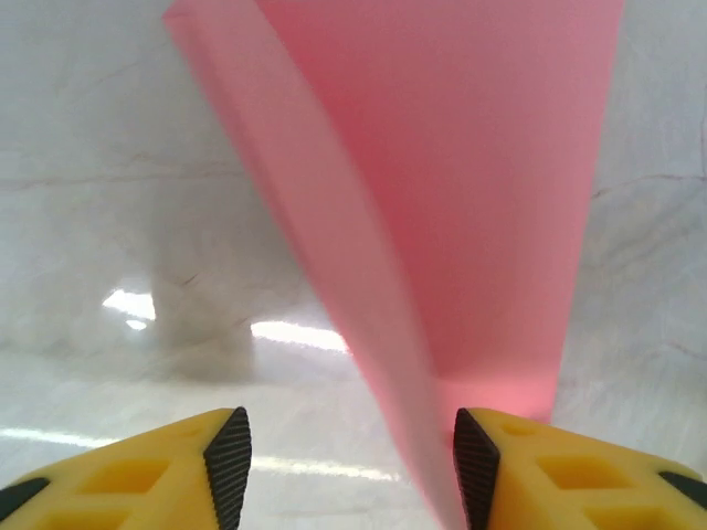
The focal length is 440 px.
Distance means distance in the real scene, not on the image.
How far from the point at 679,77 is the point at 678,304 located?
2.33 inches

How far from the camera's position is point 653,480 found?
2.39 inches

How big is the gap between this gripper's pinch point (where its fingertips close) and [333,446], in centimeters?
2.9

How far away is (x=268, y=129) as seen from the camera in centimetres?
8.3

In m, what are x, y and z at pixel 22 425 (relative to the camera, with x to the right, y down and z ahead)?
(-0.076, 0.038, 0.101)

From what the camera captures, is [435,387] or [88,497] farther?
[435,387]

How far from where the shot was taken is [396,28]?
0.079m

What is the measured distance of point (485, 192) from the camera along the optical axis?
9.4cm

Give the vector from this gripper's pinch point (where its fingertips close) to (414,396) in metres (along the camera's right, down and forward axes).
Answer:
(0.017, -0.001, 0.022)

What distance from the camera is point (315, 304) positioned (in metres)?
0.100

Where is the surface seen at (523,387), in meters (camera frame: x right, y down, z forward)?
(0.049, 0.033, 0.120)

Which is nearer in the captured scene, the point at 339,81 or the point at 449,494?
the point at 339,81

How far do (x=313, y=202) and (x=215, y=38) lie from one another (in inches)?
1.35

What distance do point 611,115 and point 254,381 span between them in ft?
0.329

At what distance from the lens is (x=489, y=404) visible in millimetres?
120

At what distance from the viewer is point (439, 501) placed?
0.440 ft

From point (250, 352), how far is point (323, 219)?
0.037 meters

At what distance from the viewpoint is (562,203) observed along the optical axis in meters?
0.098

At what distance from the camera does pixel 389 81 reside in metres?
0.082

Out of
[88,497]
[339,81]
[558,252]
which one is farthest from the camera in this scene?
[558,252]

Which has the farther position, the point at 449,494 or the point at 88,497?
the point at 449,494

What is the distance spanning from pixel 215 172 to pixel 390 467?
9.4 centimetres

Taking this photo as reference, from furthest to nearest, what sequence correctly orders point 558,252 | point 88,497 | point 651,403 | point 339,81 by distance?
point 651,403 > point 558,252 > point 339,81 > point 88,497

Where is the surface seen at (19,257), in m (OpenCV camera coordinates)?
(-0.065, -0.002, 0.085)

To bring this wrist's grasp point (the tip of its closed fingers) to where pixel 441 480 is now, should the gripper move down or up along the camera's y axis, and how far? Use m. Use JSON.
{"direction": "down", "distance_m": 0.030}

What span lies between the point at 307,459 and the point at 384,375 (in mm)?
33

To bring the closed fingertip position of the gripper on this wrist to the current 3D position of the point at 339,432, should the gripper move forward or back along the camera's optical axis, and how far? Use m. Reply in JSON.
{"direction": "forward", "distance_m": 0.024}
